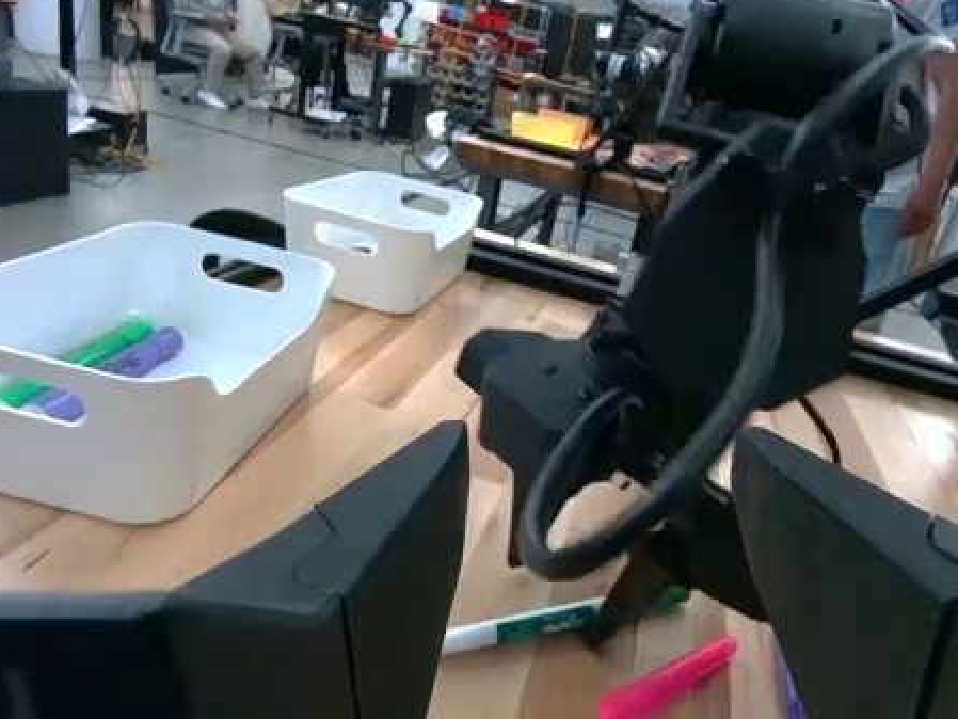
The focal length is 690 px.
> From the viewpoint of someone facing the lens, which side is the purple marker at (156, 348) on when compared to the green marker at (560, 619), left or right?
right
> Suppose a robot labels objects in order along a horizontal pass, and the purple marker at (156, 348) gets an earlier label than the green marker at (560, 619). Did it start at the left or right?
left
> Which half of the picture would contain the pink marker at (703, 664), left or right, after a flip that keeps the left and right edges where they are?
right
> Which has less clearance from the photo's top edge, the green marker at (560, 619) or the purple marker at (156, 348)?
the purple marker
